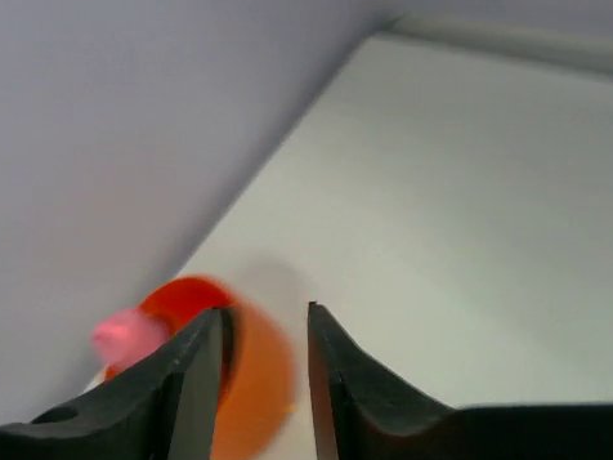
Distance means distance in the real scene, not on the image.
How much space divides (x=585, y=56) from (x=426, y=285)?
252mm

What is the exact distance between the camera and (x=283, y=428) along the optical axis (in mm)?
408

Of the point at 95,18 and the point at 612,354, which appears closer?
the point at 612,354

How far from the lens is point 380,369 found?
9.6 centimetres

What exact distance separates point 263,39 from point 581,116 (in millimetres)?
340

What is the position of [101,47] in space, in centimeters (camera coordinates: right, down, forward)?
(-19.3, -17.2, 47.4)

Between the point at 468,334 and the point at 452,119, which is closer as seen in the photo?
the point at 468,334

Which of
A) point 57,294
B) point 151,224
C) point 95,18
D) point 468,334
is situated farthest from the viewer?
point 151,224

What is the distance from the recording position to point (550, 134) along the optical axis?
1.393 feet

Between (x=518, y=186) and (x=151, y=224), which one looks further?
(x=151, y=224)

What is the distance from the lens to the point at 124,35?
1.590 feet

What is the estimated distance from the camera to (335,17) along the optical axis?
64.0 cm

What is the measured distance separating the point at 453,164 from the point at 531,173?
0.216ft

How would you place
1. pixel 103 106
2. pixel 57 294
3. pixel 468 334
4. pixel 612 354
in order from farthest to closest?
pixel 57 294
pixel 103 106
pixel 468 334
pixel 612 354

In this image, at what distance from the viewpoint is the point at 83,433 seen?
5.6 cm

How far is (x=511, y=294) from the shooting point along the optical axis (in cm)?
37.4

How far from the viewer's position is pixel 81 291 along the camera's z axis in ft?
1.804

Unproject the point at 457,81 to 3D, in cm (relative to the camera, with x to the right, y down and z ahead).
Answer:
(14.6, -14.3, 50.5)

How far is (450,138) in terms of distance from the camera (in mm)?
474

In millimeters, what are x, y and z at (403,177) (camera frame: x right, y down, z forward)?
(89, -48, 477)

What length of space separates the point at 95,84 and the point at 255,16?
194mm

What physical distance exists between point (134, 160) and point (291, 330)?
9.86 inches

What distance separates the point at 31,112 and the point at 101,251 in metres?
0.163
